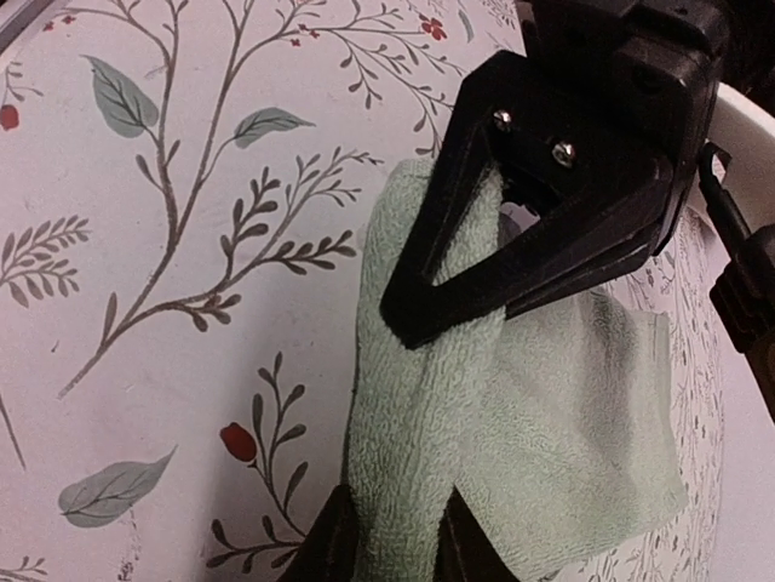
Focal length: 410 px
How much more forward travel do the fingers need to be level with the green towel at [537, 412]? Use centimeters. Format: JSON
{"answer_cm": 4.9}
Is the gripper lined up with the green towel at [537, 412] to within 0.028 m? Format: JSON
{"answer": false}
